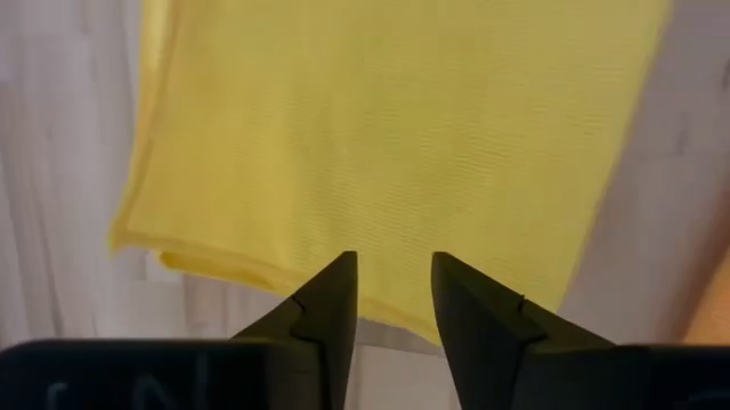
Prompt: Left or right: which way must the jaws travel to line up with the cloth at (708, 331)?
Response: Right

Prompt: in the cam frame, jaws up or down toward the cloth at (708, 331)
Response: Down

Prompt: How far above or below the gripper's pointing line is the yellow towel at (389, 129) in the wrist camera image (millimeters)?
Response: Up by 34 mm

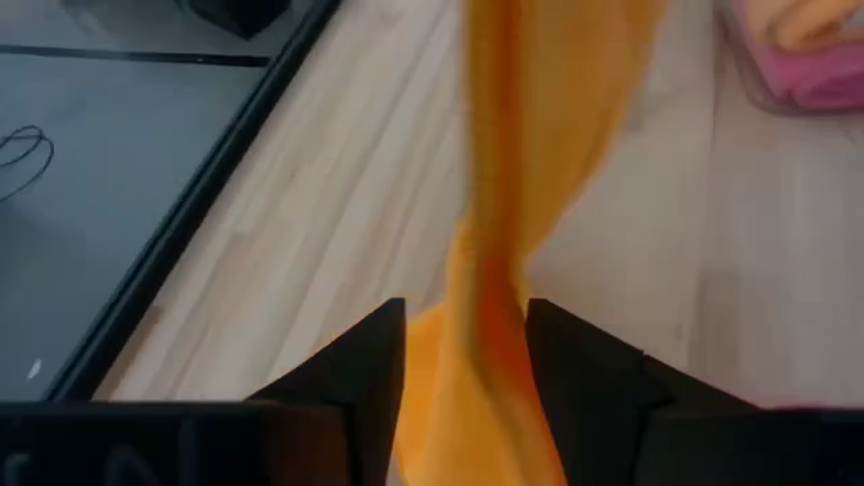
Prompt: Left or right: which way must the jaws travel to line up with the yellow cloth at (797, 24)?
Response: Right

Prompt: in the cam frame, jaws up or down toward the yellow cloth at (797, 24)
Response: Up

